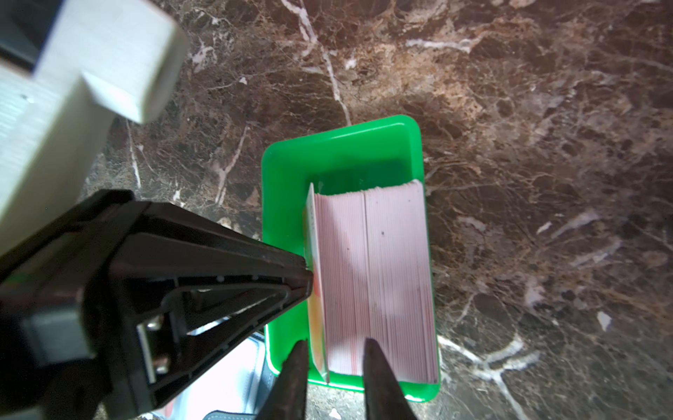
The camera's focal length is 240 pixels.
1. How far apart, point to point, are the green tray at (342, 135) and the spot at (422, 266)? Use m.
0.078 metres
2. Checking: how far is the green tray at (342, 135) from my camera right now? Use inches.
5.3 inches
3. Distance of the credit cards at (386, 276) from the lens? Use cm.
11.5 centimetres
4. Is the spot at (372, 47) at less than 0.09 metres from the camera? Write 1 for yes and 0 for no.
0
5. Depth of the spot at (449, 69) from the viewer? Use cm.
15.6 centimetres
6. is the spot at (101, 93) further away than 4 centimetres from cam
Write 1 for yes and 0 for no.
1
